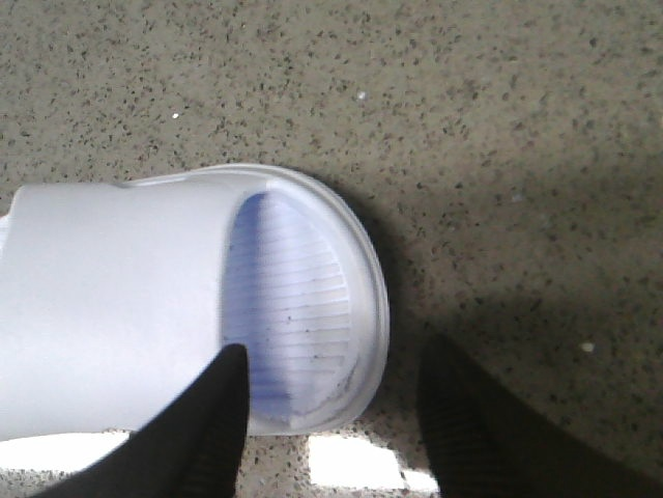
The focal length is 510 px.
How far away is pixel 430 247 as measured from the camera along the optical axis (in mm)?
179

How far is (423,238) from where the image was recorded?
0.592 ft

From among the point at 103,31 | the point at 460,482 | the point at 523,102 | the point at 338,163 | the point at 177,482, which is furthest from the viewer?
the point at 103,31

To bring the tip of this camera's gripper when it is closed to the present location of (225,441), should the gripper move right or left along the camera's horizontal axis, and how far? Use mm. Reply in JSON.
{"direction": "left", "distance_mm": 20}

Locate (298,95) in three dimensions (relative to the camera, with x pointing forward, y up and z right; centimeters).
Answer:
(21.1, 5.9, -1.5)

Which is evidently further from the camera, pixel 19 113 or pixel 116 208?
pixel 19 113

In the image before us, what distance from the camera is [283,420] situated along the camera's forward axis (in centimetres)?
15.8

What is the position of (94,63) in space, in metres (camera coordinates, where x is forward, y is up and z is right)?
(0.256, 0.087, -0.120)

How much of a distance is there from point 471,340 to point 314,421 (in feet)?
0.19

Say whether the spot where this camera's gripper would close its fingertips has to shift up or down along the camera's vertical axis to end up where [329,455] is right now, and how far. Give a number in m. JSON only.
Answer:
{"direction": "down", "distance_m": 0.043}

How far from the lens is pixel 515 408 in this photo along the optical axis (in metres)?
0.08

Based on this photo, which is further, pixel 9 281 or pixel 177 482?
pixel 9 281

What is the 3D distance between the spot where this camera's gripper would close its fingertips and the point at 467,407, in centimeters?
4.1

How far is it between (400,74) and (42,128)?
0.18 metres

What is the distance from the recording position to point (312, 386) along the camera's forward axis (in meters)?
0.16

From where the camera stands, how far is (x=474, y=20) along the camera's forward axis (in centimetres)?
19.1

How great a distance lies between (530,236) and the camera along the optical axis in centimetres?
16.8

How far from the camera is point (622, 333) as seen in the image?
0.504 feet

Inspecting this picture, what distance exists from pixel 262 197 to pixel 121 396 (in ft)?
0.26

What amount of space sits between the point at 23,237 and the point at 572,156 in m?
0.18

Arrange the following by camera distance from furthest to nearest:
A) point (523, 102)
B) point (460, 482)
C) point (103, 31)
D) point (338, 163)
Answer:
point (103, 31) → point (338, 163) → point (523, 102) → point (460, 482)

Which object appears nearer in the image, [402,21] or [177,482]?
[177,482]

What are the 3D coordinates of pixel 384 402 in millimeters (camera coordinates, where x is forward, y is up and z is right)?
(174, -56, 17)

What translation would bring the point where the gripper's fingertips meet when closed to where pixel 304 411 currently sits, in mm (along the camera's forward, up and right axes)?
(41, -22, -10)

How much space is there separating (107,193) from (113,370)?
0.06m

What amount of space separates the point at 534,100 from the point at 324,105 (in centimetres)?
7.9

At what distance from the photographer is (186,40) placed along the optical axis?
0.24 meters
